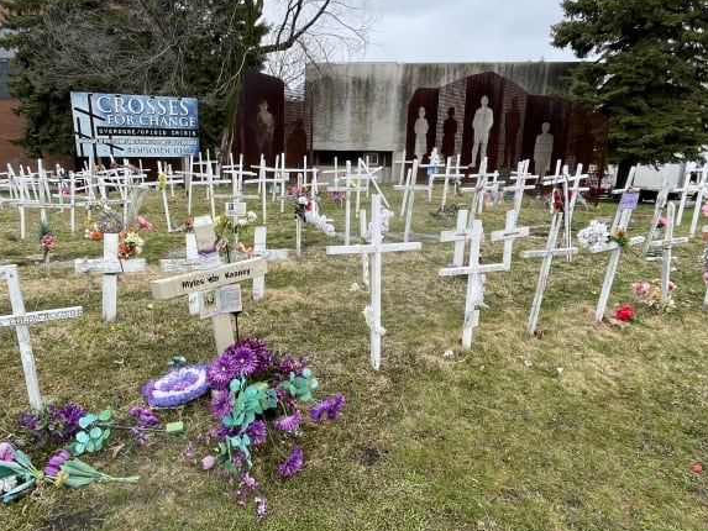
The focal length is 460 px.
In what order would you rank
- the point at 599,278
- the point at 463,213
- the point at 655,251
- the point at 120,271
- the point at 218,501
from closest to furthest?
1. the point at 218,501
2. the point at 120,271
3. the point at 463,213
4. the point at 599,278
5. the point at 655,251

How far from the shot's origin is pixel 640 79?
16.2 meters

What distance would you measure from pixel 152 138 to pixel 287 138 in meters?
4.06

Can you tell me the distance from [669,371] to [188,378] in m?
3.78

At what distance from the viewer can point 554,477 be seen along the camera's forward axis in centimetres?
259

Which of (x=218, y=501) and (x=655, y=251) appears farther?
(x=655, y=251)

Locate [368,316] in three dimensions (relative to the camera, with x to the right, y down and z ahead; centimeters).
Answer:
(10, 40, 357)

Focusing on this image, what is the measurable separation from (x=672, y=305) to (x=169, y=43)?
50.4 feet

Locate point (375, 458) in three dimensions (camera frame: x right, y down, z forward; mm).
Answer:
(111, 1105, 2631)

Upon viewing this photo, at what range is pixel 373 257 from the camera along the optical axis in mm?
3638

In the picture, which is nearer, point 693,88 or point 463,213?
point 463,213

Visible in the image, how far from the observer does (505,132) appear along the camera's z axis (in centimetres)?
1557

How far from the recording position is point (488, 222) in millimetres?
10710

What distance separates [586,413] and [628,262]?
505cm

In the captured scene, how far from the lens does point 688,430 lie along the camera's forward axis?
123 inches

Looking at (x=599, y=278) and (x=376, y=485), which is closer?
(x=376, y=485)

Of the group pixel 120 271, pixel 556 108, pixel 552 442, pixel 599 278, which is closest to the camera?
pixel 552 442

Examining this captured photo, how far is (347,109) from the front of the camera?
20391mm

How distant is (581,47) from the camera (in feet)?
58.8

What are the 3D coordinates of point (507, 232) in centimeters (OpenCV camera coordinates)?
(146, -32, 457)

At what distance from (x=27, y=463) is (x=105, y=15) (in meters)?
18.1

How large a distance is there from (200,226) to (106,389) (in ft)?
4.46

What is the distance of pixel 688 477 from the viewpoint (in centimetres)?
268
